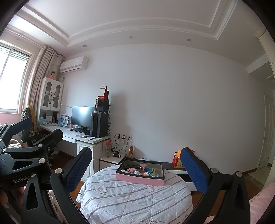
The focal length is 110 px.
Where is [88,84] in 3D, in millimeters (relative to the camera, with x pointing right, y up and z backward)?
(-948, 676, -1917)

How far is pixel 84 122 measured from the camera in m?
1.700

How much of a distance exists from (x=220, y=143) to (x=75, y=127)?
9.084 feet

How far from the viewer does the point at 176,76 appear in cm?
160.6

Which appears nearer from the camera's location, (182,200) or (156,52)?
(182,200)

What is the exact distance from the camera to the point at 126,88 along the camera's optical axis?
1752 millimetres

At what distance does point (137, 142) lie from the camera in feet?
5.486

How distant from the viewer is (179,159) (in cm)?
134.0

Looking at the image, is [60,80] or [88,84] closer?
[88,84]

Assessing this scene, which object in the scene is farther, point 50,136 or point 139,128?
point 139,128

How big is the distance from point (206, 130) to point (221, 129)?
34.0 centimetres

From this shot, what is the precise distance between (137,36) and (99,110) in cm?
150.0

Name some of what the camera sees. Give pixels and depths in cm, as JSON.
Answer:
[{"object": "pink tray", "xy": [139, 180], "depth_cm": 51.5}]

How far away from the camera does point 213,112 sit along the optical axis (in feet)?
4.779

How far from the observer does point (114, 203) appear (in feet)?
1.083

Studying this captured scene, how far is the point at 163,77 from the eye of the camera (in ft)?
5.405

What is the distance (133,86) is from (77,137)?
119.0 cm

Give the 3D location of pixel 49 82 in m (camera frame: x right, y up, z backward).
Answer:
(-1.855, 0.775, -1.638)
